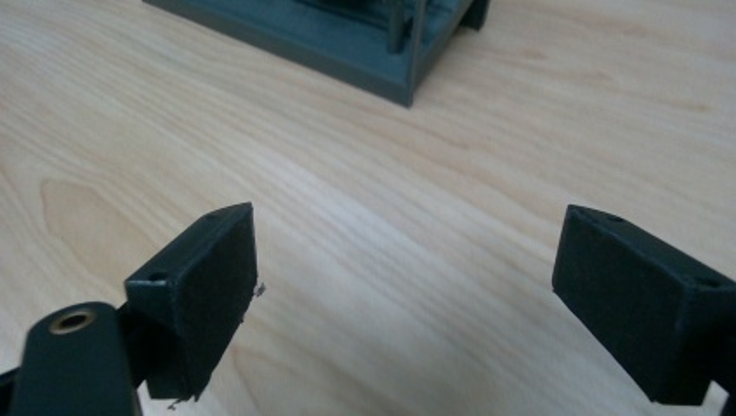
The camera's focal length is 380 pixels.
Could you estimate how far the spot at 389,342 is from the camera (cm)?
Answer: 12.4 cm.
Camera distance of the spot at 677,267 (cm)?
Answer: 6.2 cm.
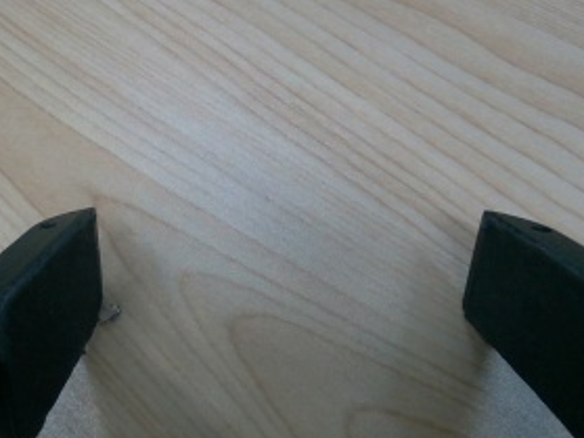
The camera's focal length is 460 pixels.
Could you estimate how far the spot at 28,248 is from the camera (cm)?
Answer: 6.8 cm.
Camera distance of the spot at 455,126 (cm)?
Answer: 12.9 cm.
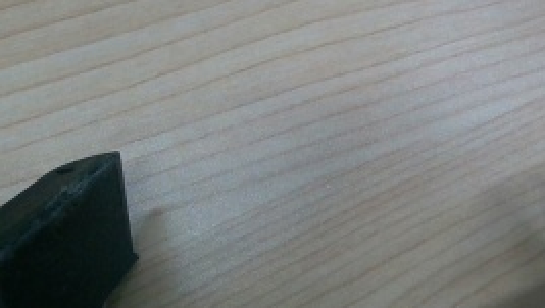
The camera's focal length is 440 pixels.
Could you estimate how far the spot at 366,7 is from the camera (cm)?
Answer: 13.0 cm.
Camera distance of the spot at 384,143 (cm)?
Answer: 11.1 cm.
